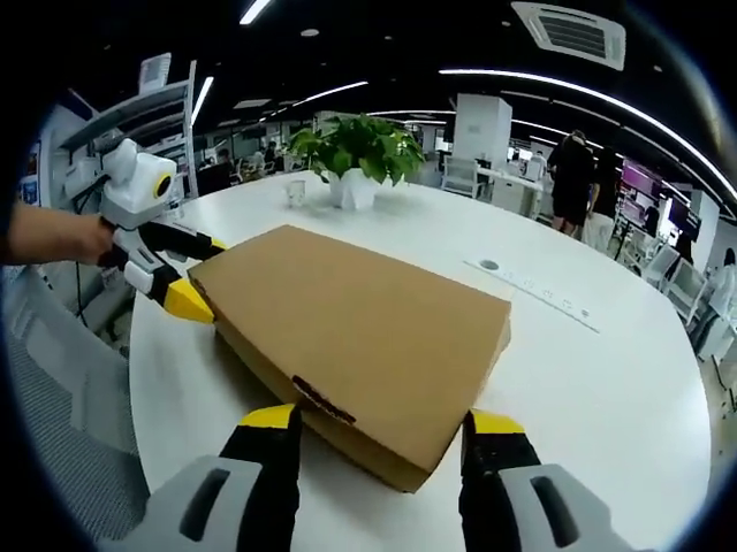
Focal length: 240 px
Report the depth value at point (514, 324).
Roughly 29.9 cm.
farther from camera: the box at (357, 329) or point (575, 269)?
The farther one is point (575, 269).
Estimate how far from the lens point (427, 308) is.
Somewhere near 15.7 cm.
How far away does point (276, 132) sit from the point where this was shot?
508.4 cm, roughly.
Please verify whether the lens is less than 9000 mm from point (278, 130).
yes
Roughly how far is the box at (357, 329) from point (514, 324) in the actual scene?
Roughly 25.6 cm.
